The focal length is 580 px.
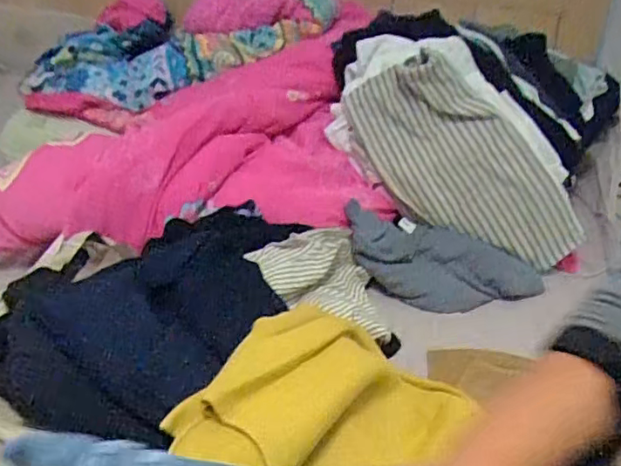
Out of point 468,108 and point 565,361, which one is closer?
point 565,361

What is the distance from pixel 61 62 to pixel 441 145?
84.7cm

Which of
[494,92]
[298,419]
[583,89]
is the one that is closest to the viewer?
[298,419]

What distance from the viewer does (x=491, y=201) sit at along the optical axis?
1094mm

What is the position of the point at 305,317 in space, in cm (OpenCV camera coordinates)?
(-0.5, 9.7, 66.7)

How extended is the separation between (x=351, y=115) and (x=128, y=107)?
495mm

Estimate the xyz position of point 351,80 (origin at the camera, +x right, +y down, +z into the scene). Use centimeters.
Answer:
(8.2, -30.0, 113.6)

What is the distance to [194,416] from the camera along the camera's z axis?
534 millimetres

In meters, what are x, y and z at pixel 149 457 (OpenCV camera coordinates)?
(-0.092, 0.129, 0.336)

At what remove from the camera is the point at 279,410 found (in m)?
0.544

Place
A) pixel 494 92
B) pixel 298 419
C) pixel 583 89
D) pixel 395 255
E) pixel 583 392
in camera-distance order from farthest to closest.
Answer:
1. pixel 583 89
2. pixel 494 92
3. pixel 395 255
4. pixel 298 419
5. pixel 583 392

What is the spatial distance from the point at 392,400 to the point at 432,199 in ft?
1.493

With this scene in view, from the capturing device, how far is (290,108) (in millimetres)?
1116

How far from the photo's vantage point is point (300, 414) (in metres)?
0.549

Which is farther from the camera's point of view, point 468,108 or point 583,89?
point 583,89

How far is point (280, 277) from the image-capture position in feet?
3.000

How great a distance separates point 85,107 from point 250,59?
37.0cm

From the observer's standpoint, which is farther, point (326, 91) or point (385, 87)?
point (326, 91)

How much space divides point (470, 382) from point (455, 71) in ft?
2.036

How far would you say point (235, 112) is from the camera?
1019mm

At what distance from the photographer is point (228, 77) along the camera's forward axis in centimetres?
123.9

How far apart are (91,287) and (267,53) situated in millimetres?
737

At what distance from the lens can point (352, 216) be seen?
99.9 centimetres
